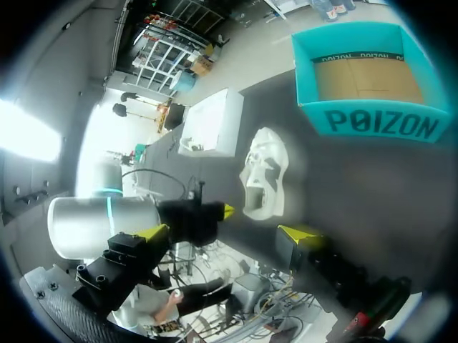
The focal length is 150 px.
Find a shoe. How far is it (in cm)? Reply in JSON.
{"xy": [264, 172], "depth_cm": 40.4}
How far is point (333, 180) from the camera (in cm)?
31.3
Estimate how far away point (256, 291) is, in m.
0.88
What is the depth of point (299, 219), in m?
0.37
